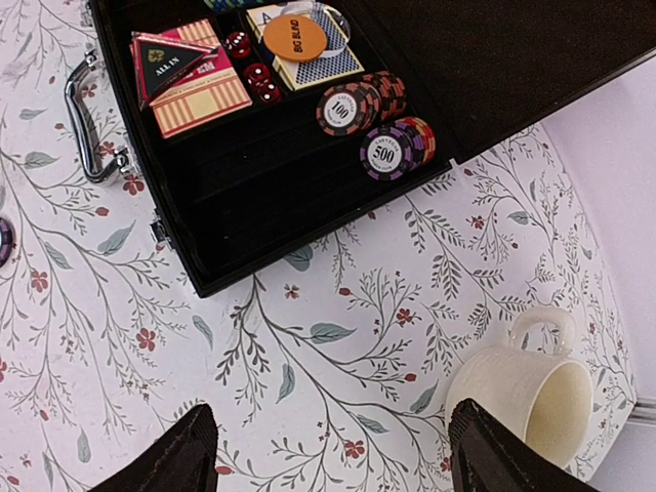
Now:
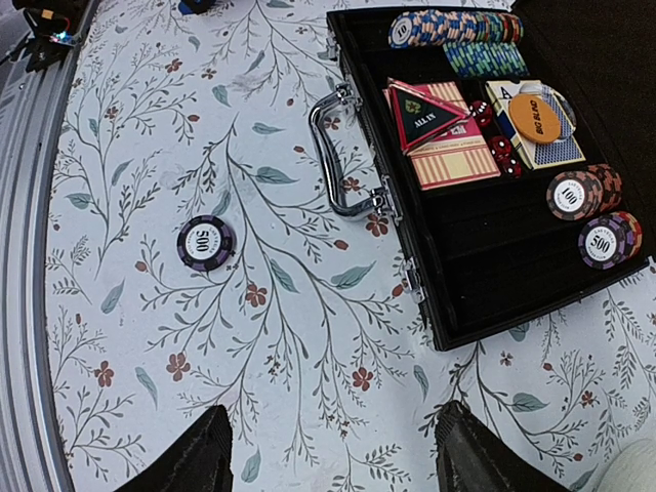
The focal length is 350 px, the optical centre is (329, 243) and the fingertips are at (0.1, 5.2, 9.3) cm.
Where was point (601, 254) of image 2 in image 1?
[386, 165]
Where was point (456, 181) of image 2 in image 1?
[201, 121]
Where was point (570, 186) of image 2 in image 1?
[340, 99]
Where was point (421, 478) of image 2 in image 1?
[236, 426]
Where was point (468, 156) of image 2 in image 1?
[215, 91]
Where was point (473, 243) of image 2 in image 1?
[227, 180]
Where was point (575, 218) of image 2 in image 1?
[348, 132]
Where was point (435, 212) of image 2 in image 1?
[187, 157]
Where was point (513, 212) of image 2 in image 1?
[277, 139]
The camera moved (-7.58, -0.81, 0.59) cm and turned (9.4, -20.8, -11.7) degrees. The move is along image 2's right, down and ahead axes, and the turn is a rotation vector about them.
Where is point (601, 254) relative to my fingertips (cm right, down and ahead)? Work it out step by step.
Same point in image 1: (386, 165)
Lens distortion: too large to triangulate
Depth by eye ~ 21.1 cm
Right of the camera ~ 20.7 cm
Down from the camera ~ 0.8 cm
Offset = (right, down, depth) - fingertips = (20.7, 0.8, 21.1) - (0.1, 5.2, 9.3) = (20.6, -4.4, 11.8) cm
Between the fingers? no
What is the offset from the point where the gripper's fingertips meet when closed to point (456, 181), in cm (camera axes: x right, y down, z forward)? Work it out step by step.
Same point in image 1: (201, 121)
Lens distortion: too large to triangulate
Depth by eye ~ 22.7 cm
Right of the camera ~ 8.7 cm
Down from the camera ~ -4.2 cm
Offset = (right, down, depth) - fingertips = (8.7, -4.2, 22.7) - (0.1, 5.2, 9.3) = (8.6, -9.4, 13.4) cm
Between the fingers? no
